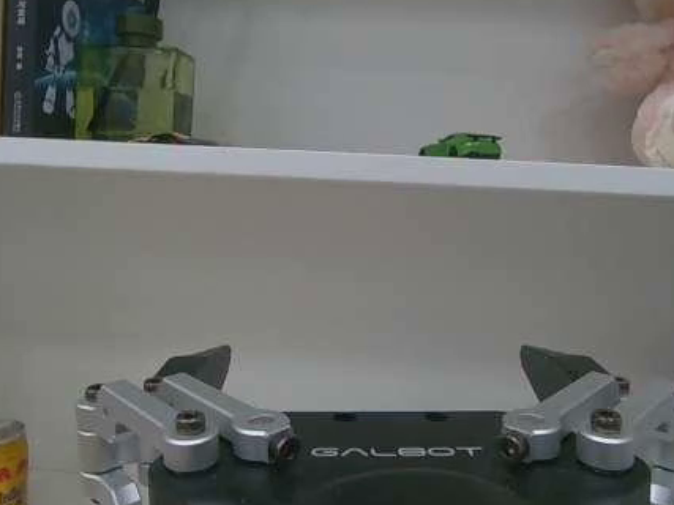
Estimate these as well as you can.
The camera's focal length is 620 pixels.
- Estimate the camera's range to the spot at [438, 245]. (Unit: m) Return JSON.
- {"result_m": 0.645}
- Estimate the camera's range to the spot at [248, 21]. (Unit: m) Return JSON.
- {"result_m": 0.630}
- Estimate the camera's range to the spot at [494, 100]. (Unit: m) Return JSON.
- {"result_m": 0.626}
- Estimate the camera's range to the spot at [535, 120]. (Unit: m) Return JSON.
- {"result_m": 0.626}
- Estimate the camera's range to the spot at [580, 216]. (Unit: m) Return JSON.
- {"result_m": 0.634}
